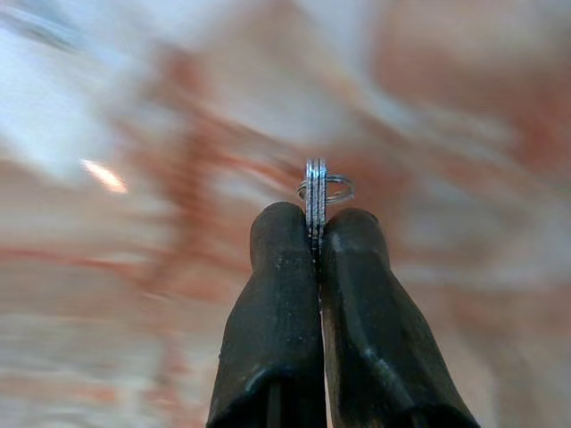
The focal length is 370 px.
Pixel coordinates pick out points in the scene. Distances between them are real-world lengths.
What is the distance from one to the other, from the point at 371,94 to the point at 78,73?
0.09 meters

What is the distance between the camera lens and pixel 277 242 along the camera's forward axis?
0.260 ft

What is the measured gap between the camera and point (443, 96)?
0.371 feet

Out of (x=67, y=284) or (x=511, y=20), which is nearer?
(x=511, y=20)

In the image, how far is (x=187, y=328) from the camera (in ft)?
0.59

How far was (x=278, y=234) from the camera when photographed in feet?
0.27

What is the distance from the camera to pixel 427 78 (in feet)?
0.36

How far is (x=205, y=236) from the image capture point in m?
0.14

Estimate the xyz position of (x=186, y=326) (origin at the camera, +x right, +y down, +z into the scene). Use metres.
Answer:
(-0.050, 0.057, 0.177)

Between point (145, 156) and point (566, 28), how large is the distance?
5.26 inches

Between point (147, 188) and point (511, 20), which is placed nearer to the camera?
point (511, 20)

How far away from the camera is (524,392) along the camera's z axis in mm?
238

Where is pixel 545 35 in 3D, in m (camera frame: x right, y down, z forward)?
(0.075, -0.051, 0.103)

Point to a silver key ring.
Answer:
(318, 189)

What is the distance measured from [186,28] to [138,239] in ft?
0.27

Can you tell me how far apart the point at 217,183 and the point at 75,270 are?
0.08 m

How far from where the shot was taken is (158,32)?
0.323 ft

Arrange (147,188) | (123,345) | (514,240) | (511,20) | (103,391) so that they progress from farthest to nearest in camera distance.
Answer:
1. (103,391)
2. (123,345)
3. (514,240)
4. (147,188)
5. (511,20)
